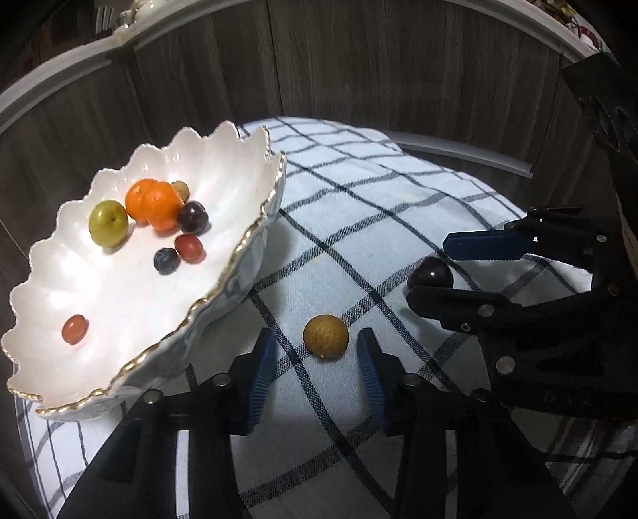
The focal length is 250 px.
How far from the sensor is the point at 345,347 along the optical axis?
0.12m

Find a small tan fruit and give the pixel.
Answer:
[326,335]

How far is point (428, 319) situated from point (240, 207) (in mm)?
159

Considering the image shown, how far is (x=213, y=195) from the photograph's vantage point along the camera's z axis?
211 millimetres

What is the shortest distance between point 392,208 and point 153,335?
7.94 inches

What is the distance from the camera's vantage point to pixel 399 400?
0.229 feet

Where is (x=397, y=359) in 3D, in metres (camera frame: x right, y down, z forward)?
(0.033, 0.035, 0.090)

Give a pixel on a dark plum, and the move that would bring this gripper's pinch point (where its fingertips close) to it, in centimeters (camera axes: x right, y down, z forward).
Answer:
(430, 274), offset (6.4, -3.3, -0.4)

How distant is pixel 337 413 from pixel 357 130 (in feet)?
1.07

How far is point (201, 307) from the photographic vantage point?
8.1 cm

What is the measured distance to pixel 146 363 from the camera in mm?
58

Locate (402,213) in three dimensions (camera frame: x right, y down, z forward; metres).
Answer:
(0.070, -0.047, 0.185)

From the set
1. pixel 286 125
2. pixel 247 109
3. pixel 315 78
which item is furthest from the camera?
pixel 247 109

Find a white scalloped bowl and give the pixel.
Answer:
(239, 256)

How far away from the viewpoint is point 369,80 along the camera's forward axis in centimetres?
34.0

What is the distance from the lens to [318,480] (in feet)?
0.27

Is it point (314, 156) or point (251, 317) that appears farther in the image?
point (314, 156)

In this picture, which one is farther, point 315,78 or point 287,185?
point 315,78

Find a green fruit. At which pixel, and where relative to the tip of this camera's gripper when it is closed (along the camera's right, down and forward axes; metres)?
[108,222], offset (-0.197, -0.081, 0.038)

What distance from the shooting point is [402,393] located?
71 millimetres

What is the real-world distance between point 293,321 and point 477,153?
52.6 cm
